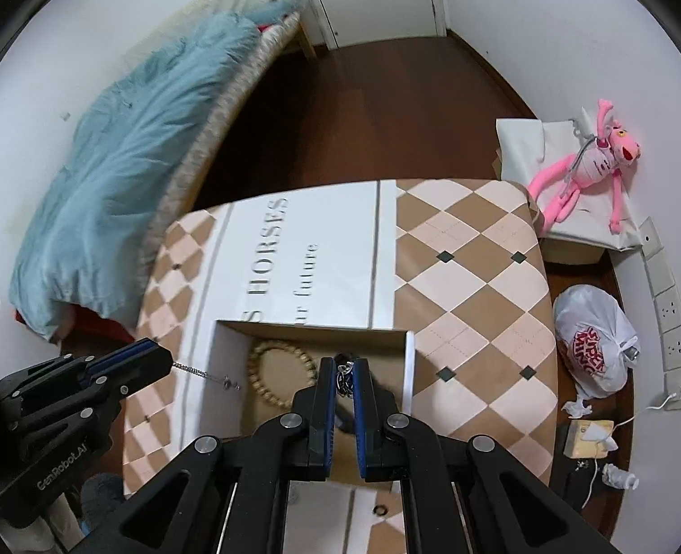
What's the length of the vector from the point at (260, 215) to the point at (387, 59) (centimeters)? ~172.0 centimeters
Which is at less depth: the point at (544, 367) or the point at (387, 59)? The point at (544, 367)
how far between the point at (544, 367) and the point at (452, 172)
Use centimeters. ~84.1 centimeters
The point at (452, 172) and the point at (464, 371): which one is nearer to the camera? The point at (464, 371)
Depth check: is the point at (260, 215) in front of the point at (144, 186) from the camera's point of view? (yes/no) Yes
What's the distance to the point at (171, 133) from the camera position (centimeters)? ~48.4 centimeters
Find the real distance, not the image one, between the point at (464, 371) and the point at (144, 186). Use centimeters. ~61.0 centimeters
